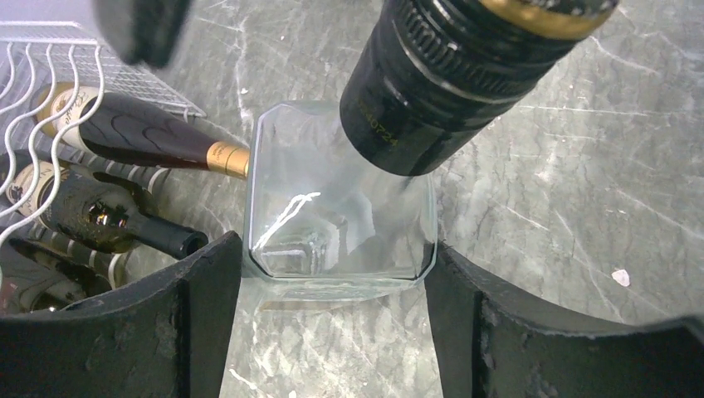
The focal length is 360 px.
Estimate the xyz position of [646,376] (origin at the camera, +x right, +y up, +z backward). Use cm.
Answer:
(3.6, -2.2, -4.4)

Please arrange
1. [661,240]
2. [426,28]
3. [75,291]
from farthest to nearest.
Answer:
[75,291], [661,240], [426,28]

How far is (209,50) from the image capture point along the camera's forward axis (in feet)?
1.50

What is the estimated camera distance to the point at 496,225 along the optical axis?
260mm

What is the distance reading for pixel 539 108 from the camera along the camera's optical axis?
0.28 metres

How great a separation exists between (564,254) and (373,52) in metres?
0.23

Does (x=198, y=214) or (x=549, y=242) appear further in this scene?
(x=198, y=214)

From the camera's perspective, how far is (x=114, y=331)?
61mm

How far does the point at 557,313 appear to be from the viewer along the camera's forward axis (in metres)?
0.08

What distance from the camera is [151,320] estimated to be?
0.07m

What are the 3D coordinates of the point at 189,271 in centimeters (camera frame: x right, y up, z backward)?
(-4.5, -2.0, -10.0)

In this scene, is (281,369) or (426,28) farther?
(281,369)

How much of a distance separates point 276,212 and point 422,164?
0.05 metres

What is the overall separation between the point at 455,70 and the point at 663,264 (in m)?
0.24

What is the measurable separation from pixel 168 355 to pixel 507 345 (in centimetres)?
7.4

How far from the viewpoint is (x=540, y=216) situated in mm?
251

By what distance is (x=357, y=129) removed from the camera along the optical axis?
0.09 m

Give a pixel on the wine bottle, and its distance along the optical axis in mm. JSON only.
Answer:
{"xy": [158, 133], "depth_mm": 350}
